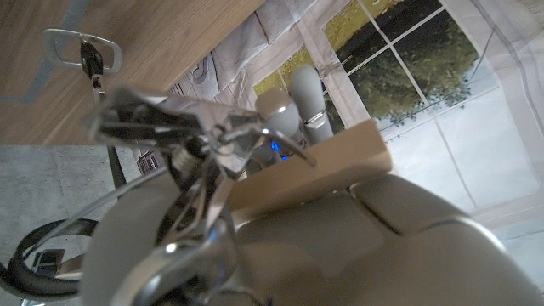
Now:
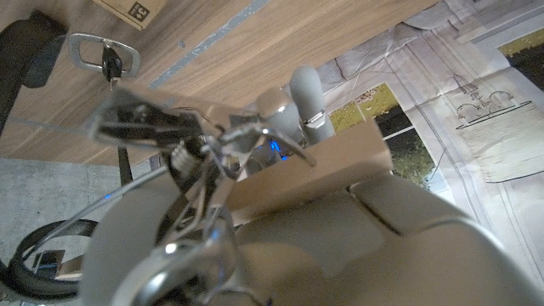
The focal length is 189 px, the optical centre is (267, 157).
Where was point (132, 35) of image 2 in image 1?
out of view
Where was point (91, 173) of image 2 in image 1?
[57, 155]
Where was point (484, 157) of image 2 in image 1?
out of view
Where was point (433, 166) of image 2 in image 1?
[476, 57]
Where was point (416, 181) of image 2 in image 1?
[450, 85]
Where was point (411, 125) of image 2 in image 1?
[441, 6]
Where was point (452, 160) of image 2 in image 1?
[506, 40]
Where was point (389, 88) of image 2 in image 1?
out of view
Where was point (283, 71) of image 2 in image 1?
out of view
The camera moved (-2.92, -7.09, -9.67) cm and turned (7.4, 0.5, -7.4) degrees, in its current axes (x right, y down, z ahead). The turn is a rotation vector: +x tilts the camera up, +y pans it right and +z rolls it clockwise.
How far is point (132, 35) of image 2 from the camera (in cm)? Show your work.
Same point in image 1: out of view, so can't triangulate
Estimated depth ≈ 33.0 cm
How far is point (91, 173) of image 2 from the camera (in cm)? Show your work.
Same point in image 1: (57, 155)
Lens distortion: small
With the camera's turn undone = (57, 155) rotated by (-7.4, -0.5, 7.4) degrees = (54, 152)
Parallax in x = 54 − 91 = -37 px
Pixels from centre = 54 − 267 = -213 px
Depth = (focal length × move right − pixels from centre × move ahead) ÷ parallax = (189 × (-2.92) − (-213) × (-9.67)) ÷ (-37) = (-551.88 − 2059.71) ÷ (-37) = -2611.59 ÷ (-37) = 70.6 cm
